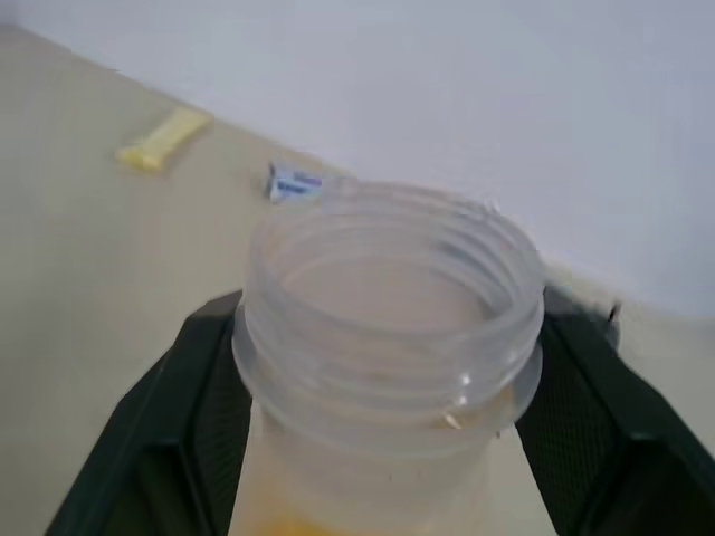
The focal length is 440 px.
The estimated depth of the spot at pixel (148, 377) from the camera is 6 cm.
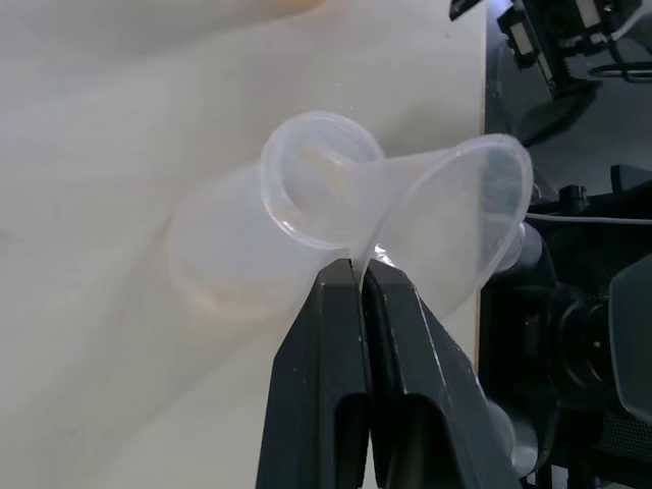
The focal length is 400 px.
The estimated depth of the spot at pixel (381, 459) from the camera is 6 cm.
